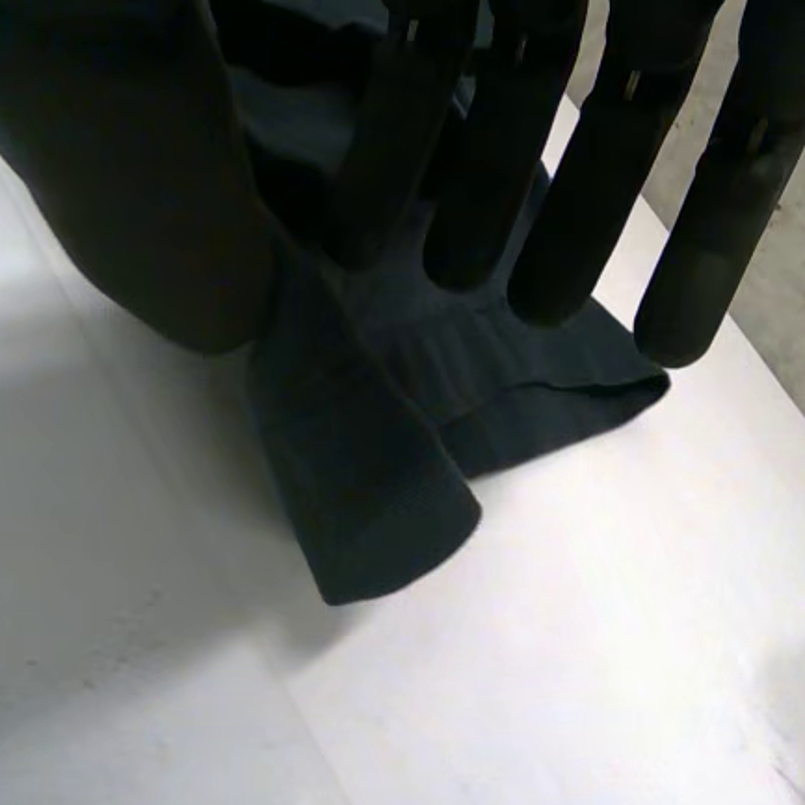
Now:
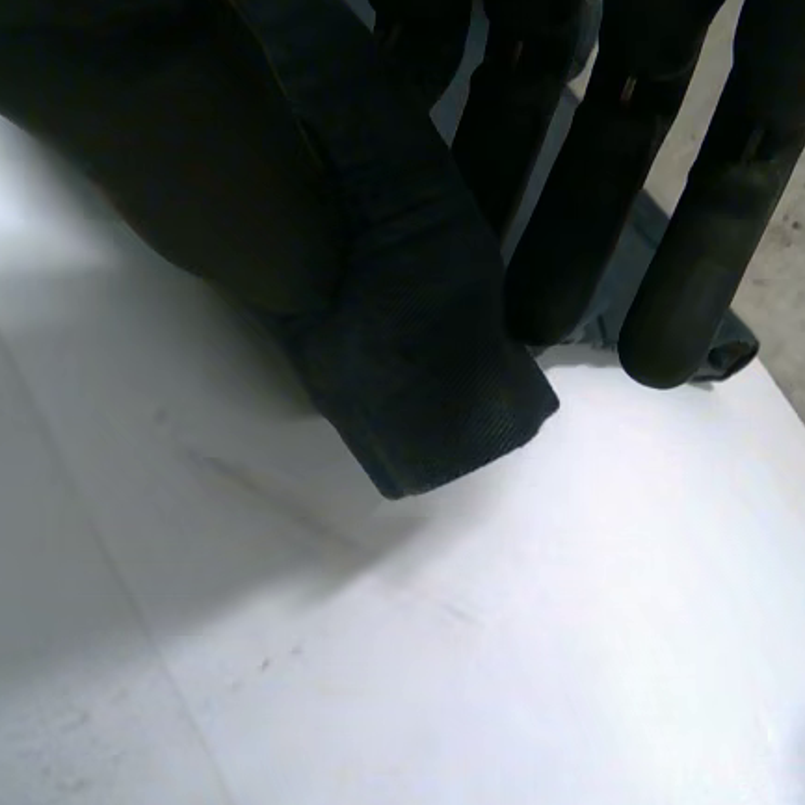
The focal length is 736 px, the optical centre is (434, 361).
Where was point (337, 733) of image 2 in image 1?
[355, 624]
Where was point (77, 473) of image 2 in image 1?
[138, 412]
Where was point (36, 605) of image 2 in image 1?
[115, 510]
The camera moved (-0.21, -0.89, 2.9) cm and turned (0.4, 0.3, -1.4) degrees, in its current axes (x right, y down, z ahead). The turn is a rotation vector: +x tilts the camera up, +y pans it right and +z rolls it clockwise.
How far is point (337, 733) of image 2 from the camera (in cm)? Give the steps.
In image 1: (355, 624)
Lens distortion: small
Without the rotation = (355, 624) rotated by (-0.4, -0.3, 1.4) degrees = (344, 628)
Shift in y = 628 - 733 = -105 px
Pixels from centre = 628 - 361 = 267 px
Depth = (focal length × move down - pixels from centre × move ahead) / shift = (736 × (-0.89) - 267 × 2.9) / (-105) = (-655.04 - 774.3) / (-105) = -1429.34 / (-105) = 13.6 cm
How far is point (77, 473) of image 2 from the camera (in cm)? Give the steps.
In image 1: (138, 412)
Lens distortion: small
Without the rotation = (138, 412) rotated by (-0.4, -0.3, 1.4) degrees = (132, 410)
Shift in y = 410 - 473 = -63 px
Pixels from centre = 410 - 361 = 49 px
Depth = (focal length × move down - pixels from centre × move ahead) / shift = (736 × (-0.89) - 49 × 2.9) / (-63) = (-655.04 - 142.1) / (-63) = -797.14 / (-63) = 12.7 cm
